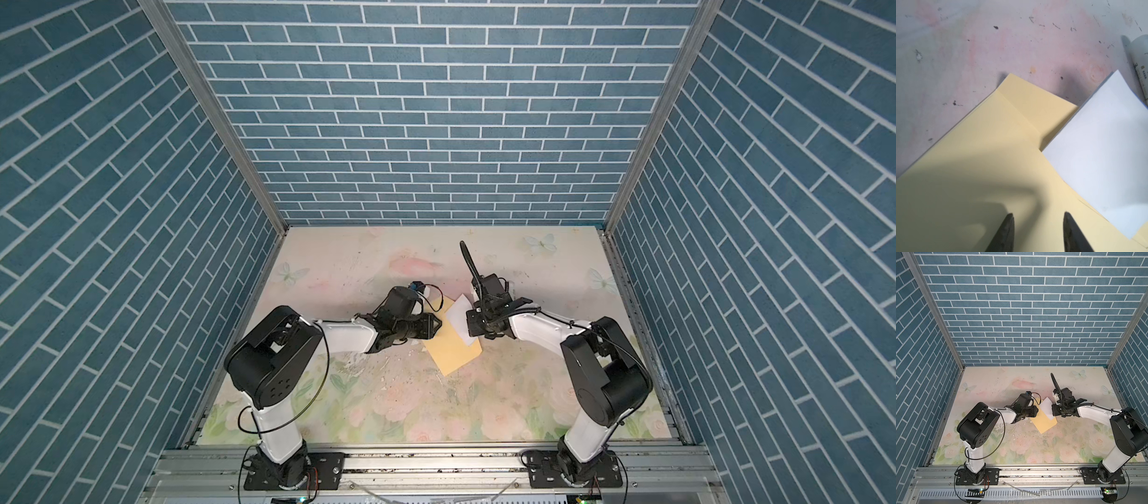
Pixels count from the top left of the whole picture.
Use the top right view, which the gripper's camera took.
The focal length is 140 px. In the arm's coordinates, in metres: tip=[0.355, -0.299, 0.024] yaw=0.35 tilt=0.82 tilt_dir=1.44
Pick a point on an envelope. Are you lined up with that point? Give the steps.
Envelope: pixel (972, 174)
Where the gripper would land, going straight down: (1028, 215)
Gap right in the picture ≈ -0.040 m
Gap up in the picture ≈ 0.027 m
Picture right, in the arm's axes = (cos(yaw), sin(yaw)) = (cos(0.35), sin(0.35)) = (0.939, 0.343)
Picture up, in the arm's axes = (-sin(yaw), cos(yaw)) = (-0.343, 0.939)
Move = gap right × picture right + gap up × picture up = -0.040 × (0.939, 0.343) + 0.027 × (-0.343, 0.939) = (-0.047, 0.012) m
Target = tip + move = (0.355, -0.299) + (-0.047, 0.012) = (0.308, -0.287) m
Distance to move = √((-0.047)² + 0.012²) = 0.049 m
Lined up (within 0.02 m)? 0.049 ≥ 0.02, so no
